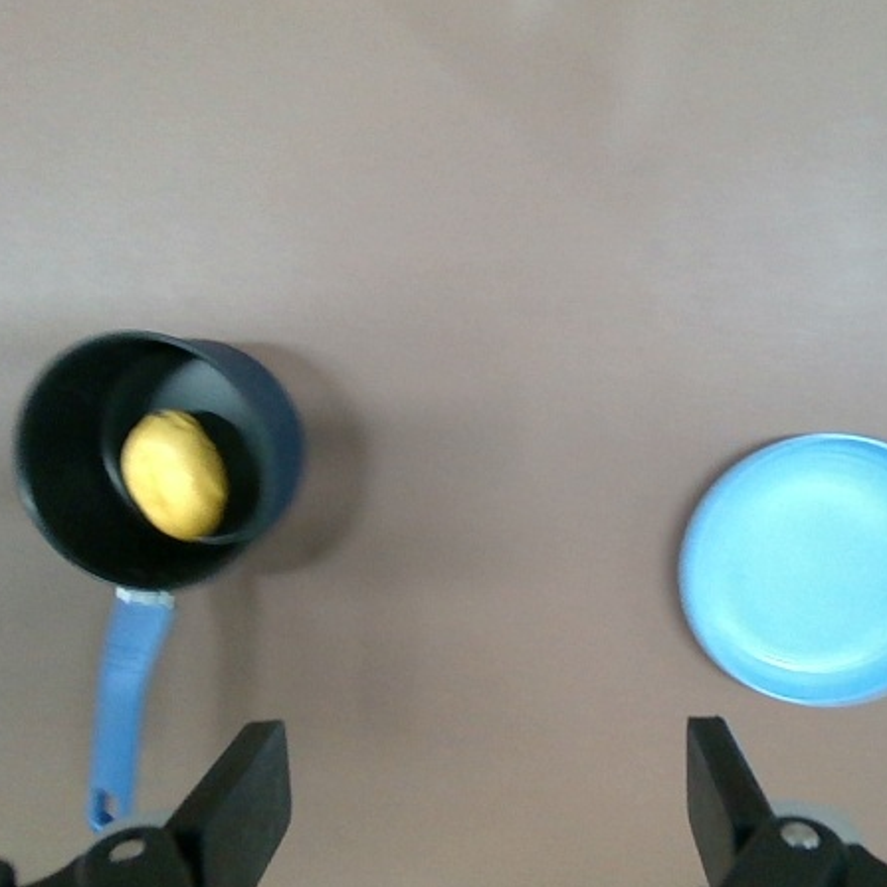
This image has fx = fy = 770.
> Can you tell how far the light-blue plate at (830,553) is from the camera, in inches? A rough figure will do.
Around 22 inches.
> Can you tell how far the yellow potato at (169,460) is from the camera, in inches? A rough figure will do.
Around 21 inches.
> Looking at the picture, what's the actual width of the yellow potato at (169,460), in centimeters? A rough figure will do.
That'd be about 6 centimeters.
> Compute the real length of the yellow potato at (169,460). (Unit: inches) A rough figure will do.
I'd say 4 inches.
